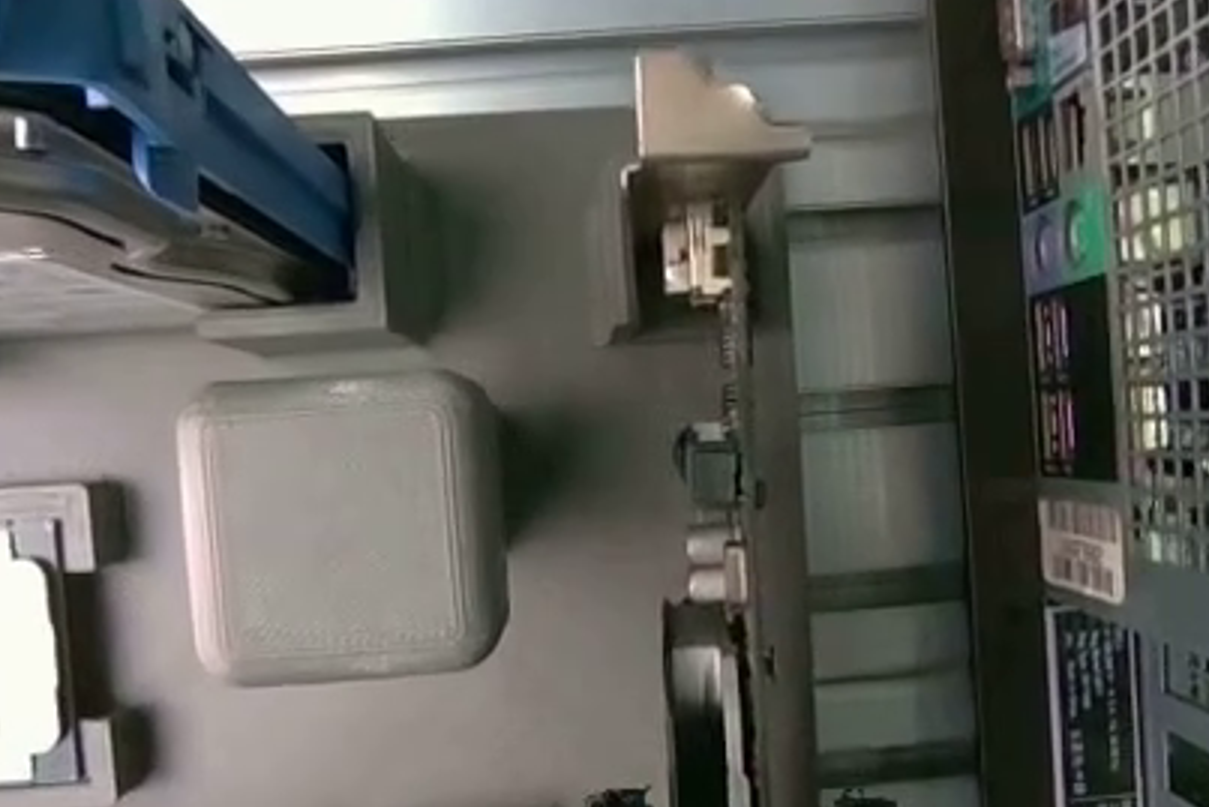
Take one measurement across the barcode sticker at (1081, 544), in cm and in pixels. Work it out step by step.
True span ≈ 1.8 cm
Edges: (1081, 502), (1081, 592)
Span in pixels = 592 - 502 = 90 px
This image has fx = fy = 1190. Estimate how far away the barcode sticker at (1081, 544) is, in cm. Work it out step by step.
Distance = focal length · true span / span in pixels = 1190 · 1.8 / 90 = 23.8 cm
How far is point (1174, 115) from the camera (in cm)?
17.9
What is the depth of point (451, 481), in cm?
10.9
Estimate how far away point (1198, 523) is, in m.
0.182
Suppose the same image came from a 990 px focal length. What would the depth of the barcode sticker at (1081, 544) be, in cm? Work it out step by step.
Distance = focal length · true span / span in pixels = 990 · 1.8 / 90 = 19.8 cm
